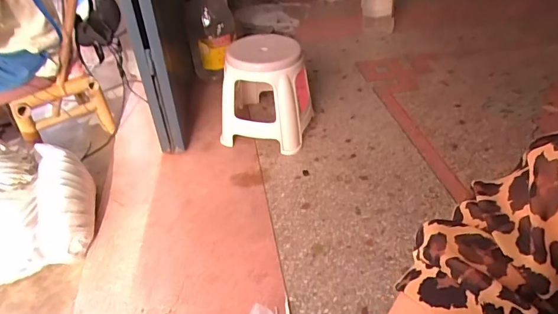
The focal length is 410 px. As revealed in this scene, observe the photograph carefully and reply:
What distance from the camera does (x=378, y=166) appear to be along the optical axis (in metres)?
1.423

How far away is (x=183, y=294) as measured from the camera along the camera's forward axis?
3.308ft

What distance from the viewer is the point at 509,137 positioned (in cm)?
145.8

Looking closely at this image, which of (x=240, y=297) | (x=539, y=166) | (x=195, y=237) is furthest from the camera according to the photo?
(x=195, y=237)

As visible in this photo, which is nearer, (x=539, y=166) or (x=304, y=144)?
(x=539, y=166)

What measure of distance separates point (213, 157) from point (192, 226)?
1.094ft

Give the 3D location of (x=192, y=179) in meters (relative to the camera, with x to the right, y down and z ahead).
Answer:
(-0.286, 0.073, 1.366)

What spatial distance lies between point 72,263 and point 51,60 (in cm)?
66.2

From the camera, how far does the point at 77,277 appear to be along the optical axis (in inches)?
43.78

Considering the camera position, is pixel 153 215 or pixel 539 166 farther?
pixel 153 215

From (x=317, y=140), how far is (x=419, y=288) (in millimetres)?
1303

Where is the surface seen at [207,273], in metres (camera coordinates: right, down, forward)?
(-0.182, 0.298, 1.056)

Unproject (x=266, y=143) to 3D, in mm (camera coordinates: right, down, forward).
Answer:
(-46, -49, 1512)

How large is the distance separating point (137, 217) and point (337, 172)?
656 mm

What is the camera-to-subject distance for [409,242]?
1.089m

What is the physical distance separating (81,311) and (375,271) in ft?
2.335

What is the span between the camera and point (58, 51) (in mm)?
1353

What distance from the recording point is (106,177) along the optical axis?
139.5 cm

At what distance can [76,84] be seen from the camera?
1481 millimetres

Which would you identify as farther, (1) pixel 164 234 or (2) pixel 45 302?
(1) pixel 164 234

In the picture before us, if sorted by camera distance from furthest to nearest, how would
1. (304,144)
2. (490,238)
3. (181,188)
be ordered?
1. (304,144)
2. (181,188)
3. (490,238)

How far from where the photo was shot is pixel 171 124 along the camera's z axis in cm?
140.1

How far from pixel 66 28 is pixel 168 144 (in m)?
0.488
